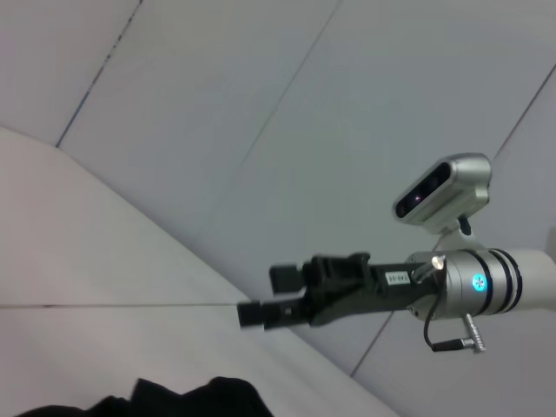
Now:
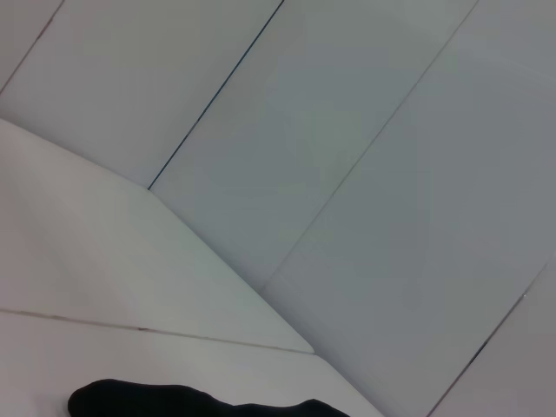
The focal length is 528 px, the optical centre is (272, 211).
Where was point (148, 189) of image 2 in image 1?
[56, 147]
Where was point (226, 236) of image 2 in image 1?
[148, 191]
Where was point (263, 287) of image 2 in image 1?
[193, 241]
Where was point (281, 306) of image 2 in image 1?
[213, 258]
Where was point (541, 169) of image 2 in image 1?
[463, 95]
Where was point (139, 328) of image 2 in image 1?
[44, 305]
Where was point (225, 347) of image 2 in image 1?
[150, 311]
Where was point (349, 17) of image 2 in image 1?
out of view
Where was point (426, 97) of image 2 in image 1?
[344, 27]
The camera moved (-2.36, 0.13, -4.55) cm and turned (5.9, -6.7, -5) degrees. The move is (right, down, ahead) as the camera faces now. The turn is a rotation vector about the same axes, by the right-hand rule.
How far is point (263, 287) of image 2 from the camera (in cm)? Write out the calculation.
In image 1: (193, 241)
Lens distortion: small
Without the rotation = (193, 241) rotated by (-5.9, 6.7, 5) degrees = (250, 291)
Shift in x = 250 - 263 = -13 px
Pixels from centre = 250 - 272 = -22 px
Depth = (focal length * move right - pixels from centre * move ahead) / shift = (528 * (-2.36) - (-22) * (-4.55)) / (-13) = (-1246.08 - 100.1) / (-13) = -1346.18 / (-13) = 103.6 cm
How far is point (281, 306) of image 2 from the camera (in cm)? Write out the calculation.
In image 1: (213, 258)
Lens distortion: small
Without the rotation = (213, 258) rotated by (-5.9, 6.7, 5) degrees = (268, 310)
Shift in x = 268 - 281 = -13 px
Pixels from centre = 268 - 272 = -4 px
Depth = (focal length * move right - pixels from centre * move ahead) / shift = (528 * (-2.36) - (-4) * (-4.55)) / (-13) = (-1246.08 - 18.2) / (-13) = -1264.28 / (-13) = 97.3 cm
